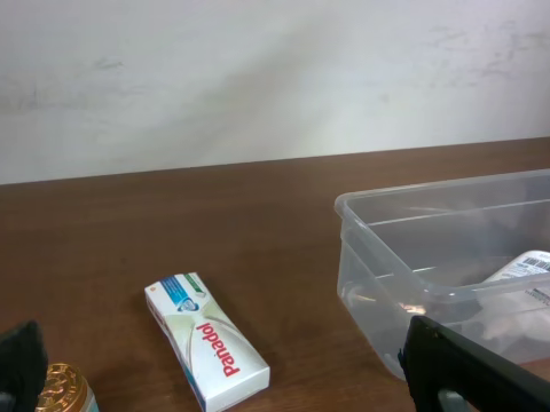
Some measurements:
(1) Is the statement 'the gold-capped jar is to the left of the gripper, as the camera sees it' false or true?
Solution: True.
(2) In normalised coordinates running from -1 at the left edge to +1 at the right edge, is the gold-capped jar's horizontal coordinate positive or negative?
Solution: Negative.
